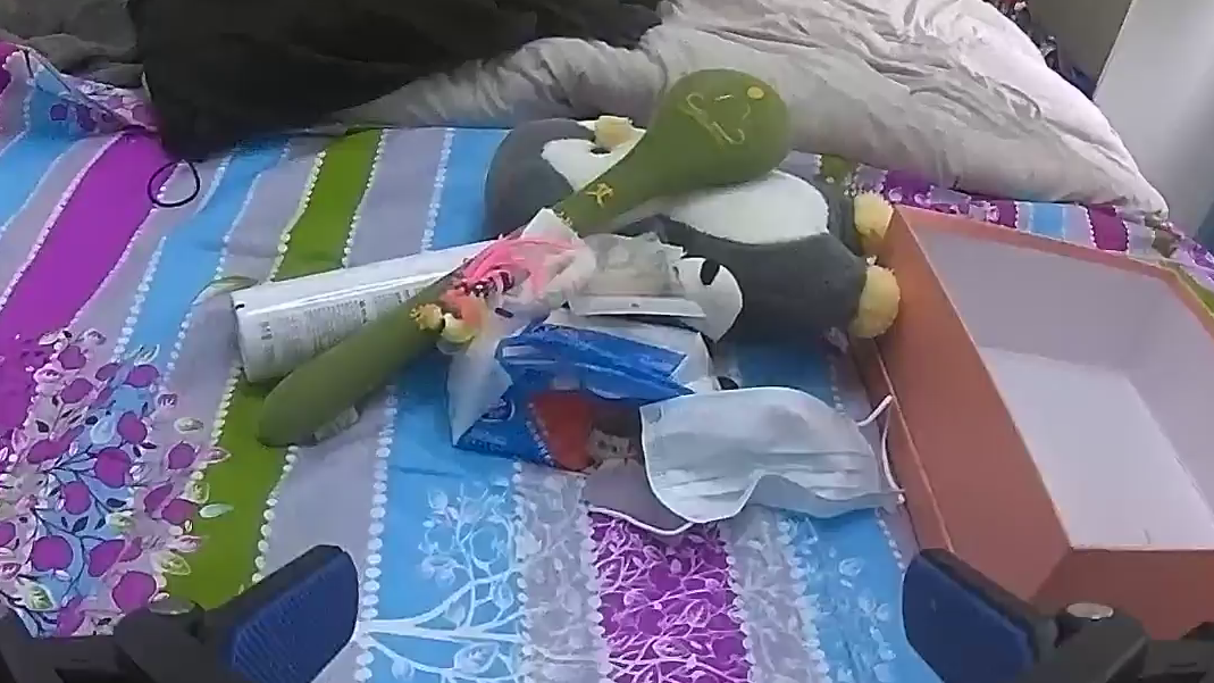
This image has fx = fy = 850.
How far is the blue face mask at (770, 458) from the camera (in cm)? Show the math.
Actual span ≈ 7.0 cm
Opposite edges: (767, 388), (773, 506)
Span in pixels = √((773 − 767)² + (506 − 388)²) = 118 px
Distance from the camera = focal length × actual span / span in pixels = 850 × 7.0 / 118 = 50.4 cm
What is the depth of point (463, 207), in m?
0.682
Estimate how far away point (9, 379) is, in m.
0.435
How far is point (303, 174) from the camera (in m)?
0.669
